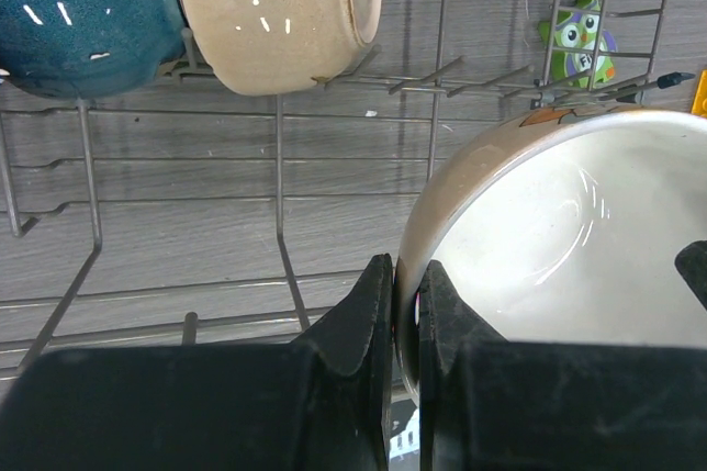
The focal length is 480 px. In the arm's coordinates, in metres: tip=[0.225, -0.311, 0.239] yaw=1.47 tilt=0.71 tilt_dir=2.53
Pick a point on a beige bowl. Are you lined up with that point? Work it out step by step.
Beige bowl: pixel (276, 10)
Going straight down, the gripper lands at: (290, 161)
Error right in the image ~ -0.020 m
Error up in the image ~ 0.086 m
Image right, in the arm's axes = (cos(yaw), sin(yaw)) = (cos(1.47), sin(1.47)) = (0.101, 0.995)
Image up, in the arm's axes = (-sin(yaw), cos(yaw)) = (-0.995, 0.101)
Move = error right * image right + error up * image up = -0.020 * (0.101, 0.995) + 0.086 * (-0.995, 0.101) = (-0.088, -0.011) m
Goal = tip + move = (0.225, -0.311) + (-0.088, -0.011) = (0.137, -0.322) m
Distance to move = sqrt((-0.088)**2 + (-0.011)**2) = 0.089 m
Lined up (within 0.02 m)? 0.089 >= 0.02, so no
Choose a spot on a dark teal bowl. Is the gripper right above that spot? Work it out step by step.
Dark teal bowl: pixel (55, 10)
Going straight down, the gripper lands at: (290, 161)
Error right in the image ~ -0.100 m
Error up in the image ~ 0.082 m
Image right, in the arm's axes = (cos(yaw), sin(yaw)) = (cos(1.47), sin(1.47)) = (0.101, 0.995)
Image up, in the arm's axes = (-sin(yaw), cos(yaw)) = (-0.995, 0.101)
Move = error right * image right + error up * image up = -0.100 * (0.101, 0.995) + 0.082 * (-0.995, 0.101) = (-0.092, -0.091) m
Goal = tip + move = (0.225, -0.311) + (-0.092, -0.091) = (0.133, -0.402) m
Distance to move = sqrt((-0.092)**2 + (-0.091)**2) = 0.129 m
Lined up (within 0.02 m)? 0.129 >= 0.02, so no
